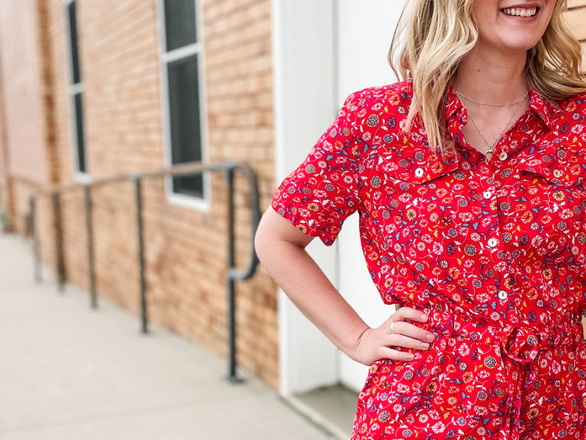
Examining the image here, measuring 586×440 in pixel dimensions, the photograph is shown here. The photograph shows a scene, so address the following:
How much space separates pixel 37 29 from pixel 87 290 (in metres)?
3.06

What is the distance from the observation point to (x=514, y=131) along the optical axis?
145 centimetres

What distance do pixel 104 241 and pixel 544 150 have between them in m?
6.62

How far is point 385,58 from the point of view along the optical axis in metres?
3.70

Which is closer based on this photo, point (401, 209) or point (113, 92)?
point (401, 209)

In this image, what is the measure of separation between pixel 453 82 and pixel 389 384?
1.70 ft

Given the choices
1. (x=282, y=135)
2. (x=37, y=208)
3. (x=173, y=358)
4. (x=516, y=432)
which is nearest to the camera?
(x=516, y=432)

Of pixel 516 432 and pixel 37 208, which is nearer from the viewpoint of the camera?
pixel 516 432

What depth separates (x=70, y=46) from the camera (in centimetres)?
891

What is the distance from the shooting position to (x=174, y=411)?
4.10 meters

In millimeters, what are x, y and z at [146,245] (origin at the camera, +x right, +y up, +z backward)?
(-1010, -182, -6434)

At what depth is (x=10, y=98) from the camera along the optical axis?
14862 mm

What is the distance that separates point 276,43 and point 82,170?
541 cm

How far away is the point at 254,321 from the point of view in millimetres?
4563

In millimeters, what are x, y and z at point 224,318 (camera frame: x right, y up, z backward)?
(-374, -540, -4994)

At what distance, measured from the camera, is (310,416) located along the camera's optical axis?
389cm

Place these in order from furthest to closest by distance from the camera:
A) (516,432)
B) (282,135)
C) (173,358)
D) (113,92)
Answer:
(113,92)
(173,358)
(282,135)
(516,432)

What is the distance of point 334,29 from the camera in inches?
162

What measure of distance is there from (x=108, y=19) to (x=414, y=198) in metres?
6.10

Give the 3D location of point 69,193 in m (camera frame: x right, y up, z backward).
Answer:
(-2.21, 0.25, -9.32)

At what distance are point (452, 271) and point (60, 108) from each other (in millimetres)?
8741

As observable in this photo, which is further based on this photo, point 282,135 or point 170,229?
point 170,229

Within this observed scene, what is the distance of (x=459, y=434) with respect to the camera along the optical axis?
138cm
